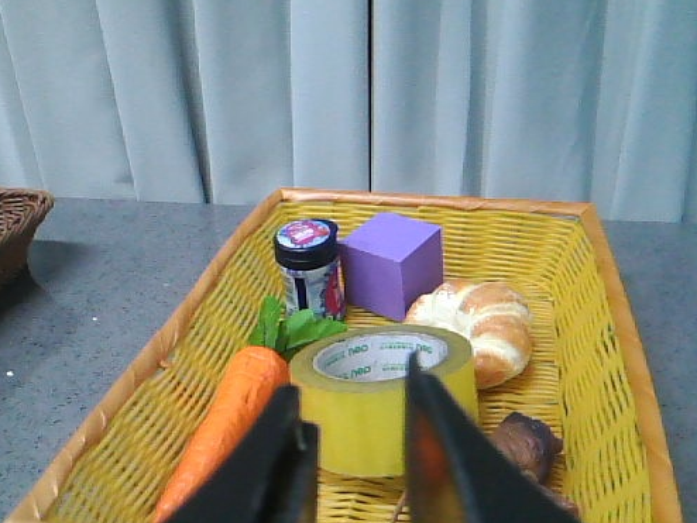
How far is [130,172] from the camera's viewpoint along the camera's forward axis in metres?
0.812

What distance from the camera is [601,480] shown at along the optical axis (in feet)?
1.217

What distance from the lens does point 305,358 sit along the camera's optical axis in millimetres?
428

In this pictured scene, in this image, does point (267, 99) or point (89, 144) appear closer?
point (267, 99)

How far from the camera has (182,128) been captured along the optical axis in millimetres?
763

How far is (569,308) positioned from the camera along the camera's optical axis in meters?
0.528

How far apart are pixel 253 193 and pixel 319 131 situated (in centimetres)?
11.9

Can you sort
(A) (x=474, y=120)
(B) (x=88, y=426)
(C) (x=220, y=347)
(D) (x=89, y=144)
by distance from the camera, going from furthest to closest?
(D) (x=89, y=144), (A) (x=474, y=120), (C) (x=220, y=347), (B) (x=88, y=426)

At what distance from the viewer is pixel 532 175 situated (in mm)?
743

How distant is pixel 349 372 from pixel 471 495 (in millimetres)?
378

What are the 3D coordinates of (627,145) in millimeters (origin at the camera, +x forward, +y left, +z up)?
(710, -283, 118)

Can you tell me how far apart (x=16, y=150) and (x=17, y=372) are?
395 millimetres

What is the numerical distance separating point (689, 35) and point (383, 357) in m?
0.445

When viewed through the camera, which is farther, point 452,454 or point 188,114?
point 188,114

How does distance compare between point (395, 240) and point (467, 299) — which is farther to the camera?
point (395, 240)

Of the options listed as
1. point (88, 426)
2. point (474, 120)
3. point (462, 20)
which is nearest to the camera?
point (88, 426)

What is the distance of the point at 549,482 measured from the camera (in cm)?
39.5

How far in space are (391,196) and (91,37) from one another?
0.378m

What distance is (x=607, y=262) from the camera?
19.91 inches

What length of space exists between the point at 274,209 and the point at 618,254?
33.8 centimetres

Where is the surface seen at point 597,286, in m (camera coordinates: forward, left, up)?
(0.494, -0.176, -0.018)

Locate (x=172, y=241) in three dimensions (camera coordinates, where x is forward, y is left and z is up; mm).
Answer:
(715, 181, 20)

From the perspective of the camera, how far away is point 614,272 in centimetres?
49.2
